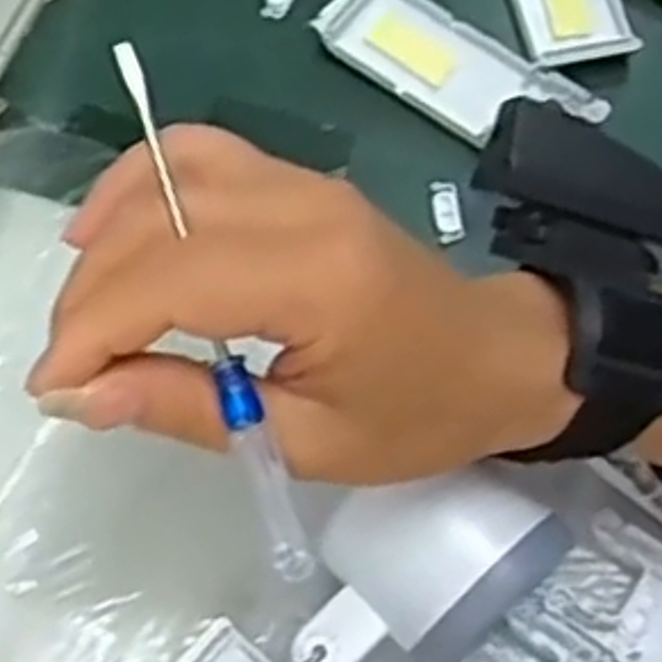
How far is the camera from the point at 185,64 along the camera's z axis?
0.485 meters

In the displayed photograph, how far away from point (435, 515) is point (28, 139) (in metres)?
0.207

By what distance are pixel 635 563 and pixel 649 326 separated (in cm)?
10.2

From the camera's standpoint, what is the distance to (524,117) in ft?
1.172

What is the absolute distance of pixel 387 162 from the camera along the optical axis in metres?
0.471

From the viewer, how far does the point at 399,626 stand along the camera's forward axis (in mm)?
372

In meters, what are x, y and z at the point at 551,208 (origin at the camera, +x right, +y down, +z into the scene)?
(0.060, -0.034, 0.358)

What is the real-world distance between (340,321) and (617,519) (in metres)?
0.165

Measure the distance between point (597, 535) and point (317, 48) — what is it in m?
0.207

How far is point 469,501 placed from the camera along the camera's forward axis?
37.2 cm

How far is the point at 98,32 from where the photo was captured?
1.590 feet

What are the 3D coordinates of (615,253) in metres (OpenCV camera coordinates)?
(0.078, -0.021, 0.359)

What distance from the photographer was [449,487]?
37.2cm

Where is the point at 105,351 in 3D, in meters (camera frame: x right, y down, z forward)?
(-0.051, 0.005, 0.292)

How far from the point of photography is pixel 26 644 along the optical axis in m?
0.384

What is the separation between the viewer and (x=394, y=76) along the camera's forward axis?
48.4 centimetres
